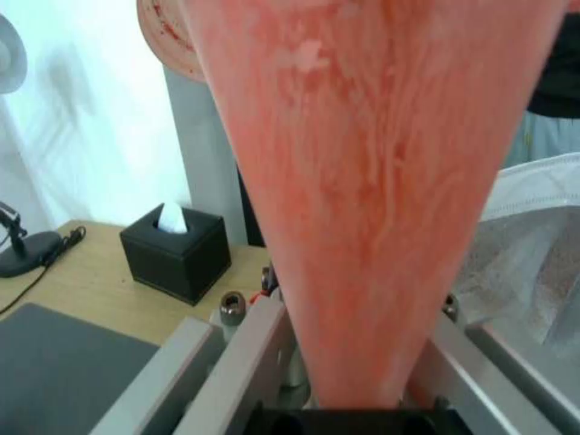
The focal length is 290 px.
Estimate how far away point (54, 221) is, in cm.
105.5
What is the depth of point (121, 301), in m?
0.625
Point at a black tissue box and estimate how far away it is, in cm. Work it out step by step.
Location: (182, 264)
Opposite edges: (127, 227), (226, 269)
Apparent size = √((226 − 127)² + (269 − 227)²) = 108 px
Real size ≈ 22.6 cm
Depth = focal length × real size ÷ apparent size = 290 × 22.6 ÷ 108 = 60.7 cm
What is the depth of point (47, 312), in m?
0.624
